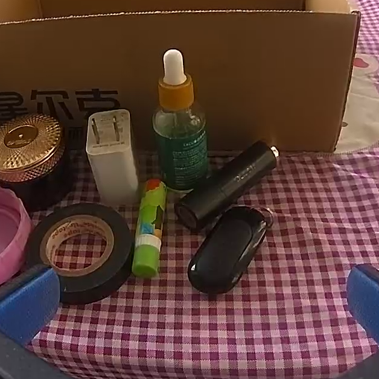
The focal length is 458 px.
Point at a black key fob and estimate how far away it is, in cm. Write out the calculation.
Pixel: (226, 257)
Edges: (208, 234), (249, 263)
Apparent size = sqrt((249 - 208)**2 + (263 - 234)**2) = 50 px
Actual size ~ 2.9 cm
Distance from the camera = focal length * actual size / apparent size = 458 * 2.9 / 50 = 26.6 cm
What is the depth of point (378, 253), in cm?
25.5
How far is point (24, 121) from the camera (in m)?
0.29
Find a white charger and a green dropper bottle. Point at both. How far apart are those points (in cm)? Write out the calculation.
White charger: pixel (112, 154), depth ~ 26.5 cm
Green dropper bottle: pixel (180, 130), depth ~ 26.6 cm
Gap across the image ~ 4.2 cm
Depth gap = 26.6 - 26.5 = 0.1 cm
Distance = sqrt(gap across the image**2 + depth gap**2) = sqrt(4.2**2 + 0.1**2) = 4.2 cm
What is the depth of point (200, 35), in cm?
26.0
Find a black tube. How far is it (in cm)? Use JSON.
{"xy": [226, 186], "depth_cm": 28.0}
